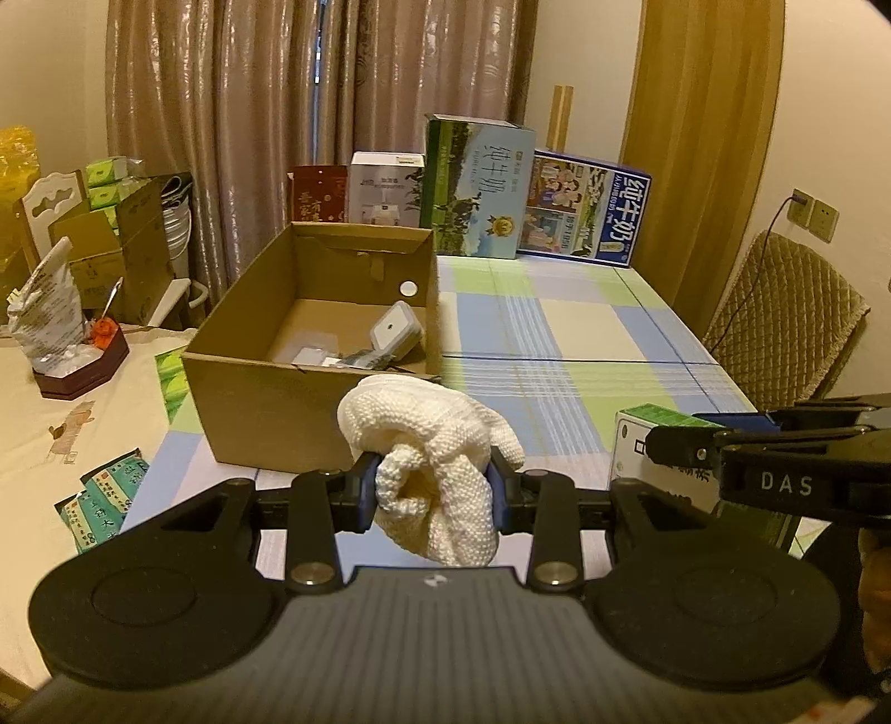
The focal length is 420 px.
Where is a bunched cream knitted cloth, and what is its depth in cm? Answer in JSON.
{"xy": [432, 474], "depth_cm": 12.8}
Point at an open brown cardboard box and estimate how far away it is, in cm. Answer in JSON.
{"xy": [262, 401], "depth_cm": 31.5}
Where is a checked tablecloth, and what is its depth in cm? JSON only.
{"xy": [585, 334], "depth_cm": 63.7}
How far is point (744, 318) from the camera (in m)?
0.919
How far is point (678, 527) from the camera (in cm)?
7.1
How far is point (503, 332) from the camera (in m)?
0.620
